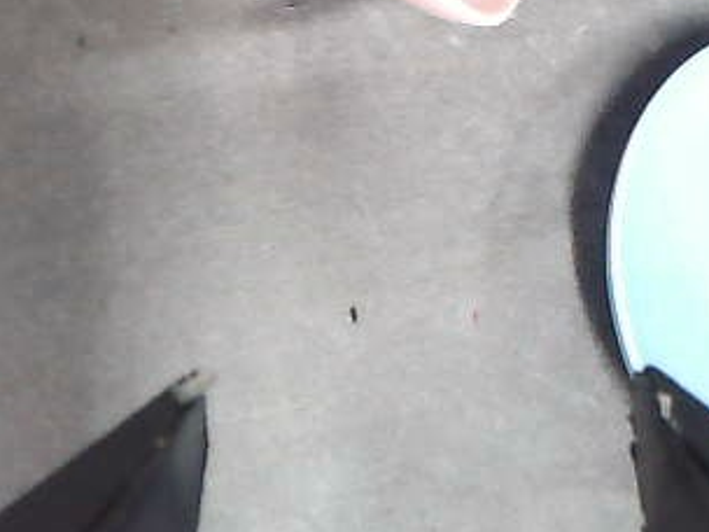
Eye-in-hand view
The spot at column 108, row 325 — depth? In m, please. 0.333 m
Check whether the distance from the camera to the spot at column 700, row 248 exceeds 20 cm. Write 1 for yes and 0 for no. 1
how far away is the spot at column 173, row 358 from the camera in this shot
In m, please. 0.337 m
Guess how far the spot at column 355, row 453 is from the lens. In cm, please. 35.0 cm
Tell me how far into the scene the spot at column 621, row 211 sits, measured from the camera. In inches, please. 14.7 in
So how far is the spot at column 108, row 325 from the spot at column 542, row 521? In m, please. 0.157 m
